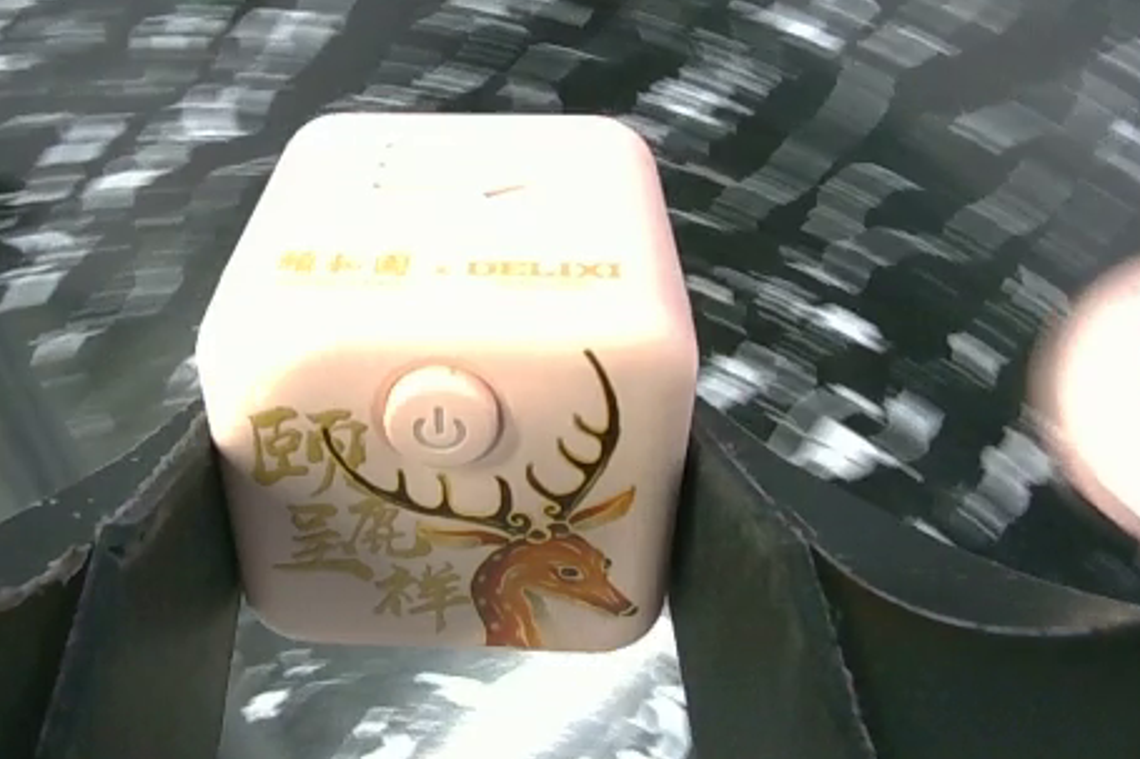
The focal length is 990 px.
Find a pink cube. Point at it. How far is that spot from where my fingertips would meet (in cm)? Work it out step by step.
Where the fingertips would meet: at (454, 404), depth: about 14.9 cm
Pink cube: at (444, 392), depth: about 10.5 cm
Forward = object depth - fingertip depth = 10.5 - 14.9 = -4.4 cm
Right of the fingertips: about 0.0 cm
Down from the fingertips: about -0.7 cm
Straight-line distance = sqrt(forward^2 + right^2 + down^2) = sqrt((-4.4)^2 + 0.0^2 + (-0.7)^2) = 4.5 cm
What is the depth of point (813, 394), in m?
0.386
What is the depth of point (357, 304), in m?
0.106
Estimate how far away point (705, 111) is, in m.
0.424
